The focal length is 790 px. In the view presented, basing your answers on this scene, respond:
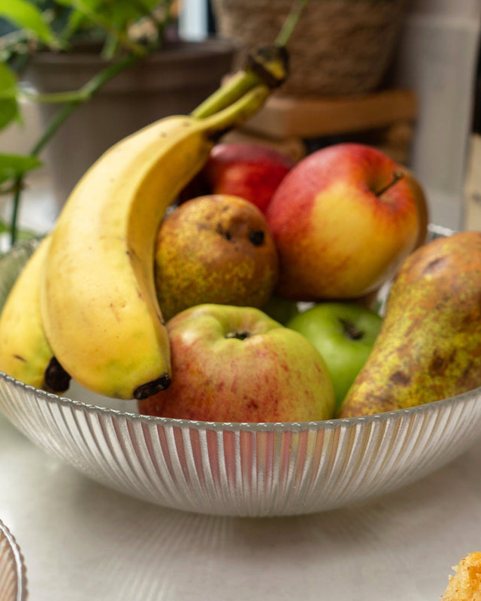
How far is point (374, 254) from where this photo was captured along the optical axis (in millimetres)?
405

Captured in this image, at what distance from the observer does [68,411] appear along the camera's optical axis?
0.30m

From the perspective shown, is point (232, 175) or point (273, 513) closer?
point (273, 513)

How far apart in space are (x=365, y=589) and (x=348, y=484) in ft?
0.14

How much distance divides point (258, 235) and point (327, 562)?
15cm

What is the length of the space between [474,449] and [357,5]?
18.4 inches

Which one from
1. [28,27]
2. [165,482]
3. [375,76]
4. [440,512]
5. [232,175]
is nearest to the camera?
[165,482]

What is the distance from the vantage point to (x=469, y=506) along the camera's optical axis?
37 cm

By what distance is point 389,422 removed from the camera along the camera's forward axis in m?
0.29

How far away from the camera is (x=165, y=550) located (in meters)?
0.34

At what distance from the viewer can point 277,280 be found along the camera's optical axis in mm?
410

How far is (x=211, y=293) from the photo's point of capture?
377 mm

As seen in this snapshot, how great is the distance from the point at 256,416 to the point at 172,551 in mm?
74

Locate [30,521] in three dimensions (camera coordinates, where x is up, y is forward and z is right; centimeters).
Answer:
(-10, 36, -9)

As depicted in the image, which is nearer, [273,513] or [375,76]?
[273,513]

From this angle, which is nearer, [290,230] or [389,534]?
[389,534]

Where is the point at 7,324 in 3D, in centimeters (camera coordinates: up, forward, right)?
(-1, 37, -11)

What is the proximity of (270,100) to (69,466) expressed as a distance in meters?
0.53

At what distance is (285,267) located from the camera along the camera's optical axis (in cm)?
42

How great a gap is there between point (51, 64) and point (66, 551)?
0.43 m

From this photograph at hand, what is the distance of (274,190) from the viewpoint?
17.9 inches

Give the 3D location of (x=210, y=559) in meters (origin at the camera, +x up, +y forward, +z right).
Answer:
(-0.11, 0.33, -0.01)

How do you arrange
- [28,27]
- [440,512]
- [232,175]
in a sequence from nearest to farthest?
[440,512] < [232,175] < [28,27]
